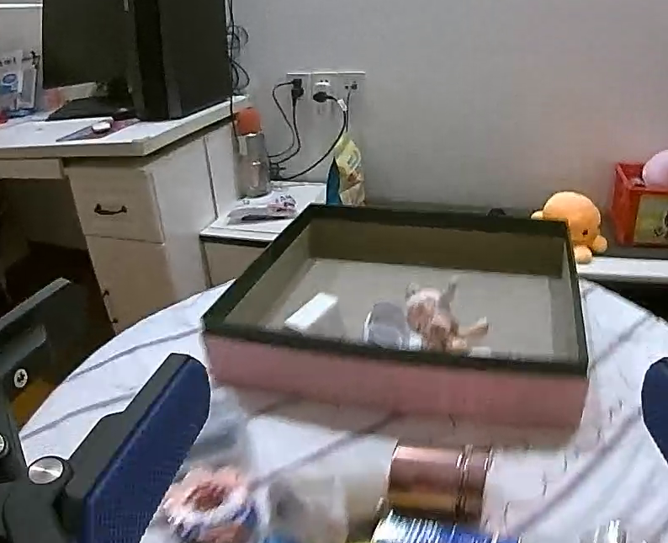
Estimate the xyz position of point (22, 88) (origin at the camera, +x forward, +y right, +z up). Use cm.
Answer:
(183.1, -136.9, 71.3)

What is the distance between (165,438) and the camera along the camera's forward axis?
3.69 inches

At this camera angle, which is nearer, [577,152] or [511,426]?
[511,426]

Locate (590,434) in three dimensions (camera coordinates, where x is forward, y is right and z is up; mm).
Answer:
(309, 168, -116)

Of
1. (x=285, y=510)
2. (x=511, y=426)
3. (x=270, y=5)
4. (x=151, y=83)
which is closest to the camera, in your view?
(x=285, y=510)

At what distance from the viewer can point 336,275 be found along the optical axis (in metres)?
0.536

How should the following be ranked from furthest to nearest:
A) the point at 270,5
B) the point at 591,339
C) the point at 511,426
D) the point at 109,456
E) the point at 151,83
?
the point at 270,5
the point at 151,83
the point at 591,339
the point at 511,426
the point at 109,456

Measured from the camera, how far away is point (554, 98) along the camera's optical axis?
125.2 centimetres

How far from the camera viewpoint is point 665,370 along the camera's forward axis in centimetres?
8.8

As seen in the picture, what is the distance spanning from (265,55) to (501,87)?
71.3cm

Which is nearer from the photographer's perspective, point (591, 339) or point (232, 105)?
point (591, 339)

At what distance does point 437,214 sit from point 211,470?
34.4cm

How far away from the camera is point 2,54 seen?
6.160 feet

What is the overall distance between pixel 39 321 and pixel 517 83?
1378 millimetres

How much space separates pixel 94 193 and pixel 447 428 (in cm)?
116.7

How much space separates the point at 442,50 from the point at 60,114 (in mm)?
1306

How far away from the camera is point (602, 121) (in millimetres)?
1235

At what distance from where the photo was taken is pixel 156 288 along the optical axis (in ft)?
4.314

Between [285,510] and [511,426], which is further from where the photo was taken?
[511,426]

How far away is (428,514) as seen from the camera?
10.43 inches

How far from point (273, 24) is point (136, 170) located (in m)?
0.630

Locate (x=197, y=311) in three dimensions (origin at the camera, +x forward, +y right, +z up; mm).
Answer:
(499, -135, -41)

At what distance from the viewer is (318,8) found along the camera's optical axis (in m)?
1.354
